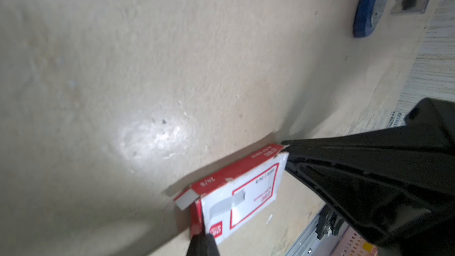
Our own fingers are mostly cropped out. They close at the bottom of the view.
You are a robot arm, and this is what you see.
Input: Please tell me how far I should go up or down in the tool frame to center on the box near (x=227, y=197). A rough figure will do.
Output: Estimate: 0.02 meters up.
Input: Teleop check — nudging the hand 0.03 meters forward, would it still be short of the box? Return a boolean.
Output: False
